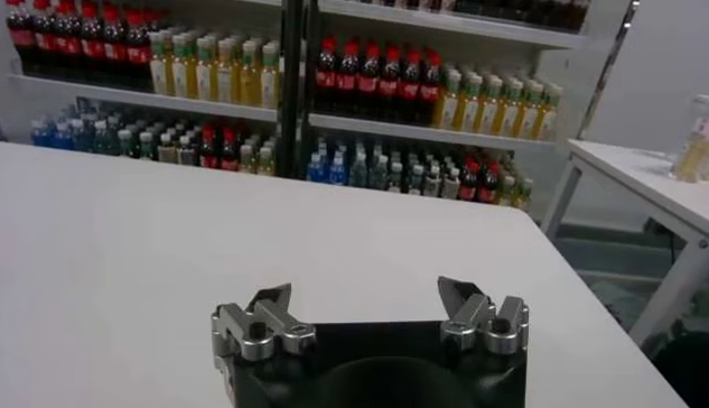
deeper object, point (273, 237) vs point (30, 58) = Point (30, 58)
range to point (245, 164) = 136.7 cm
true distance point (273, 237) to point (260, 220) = 4.2 cm
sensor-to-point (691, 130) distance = 92.9 cm
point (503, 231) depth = 57.2 cm
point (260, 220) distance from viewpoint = 50.5 cm
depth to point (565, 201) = 121.7 cm
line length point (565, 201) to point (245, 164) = 111.4 cm
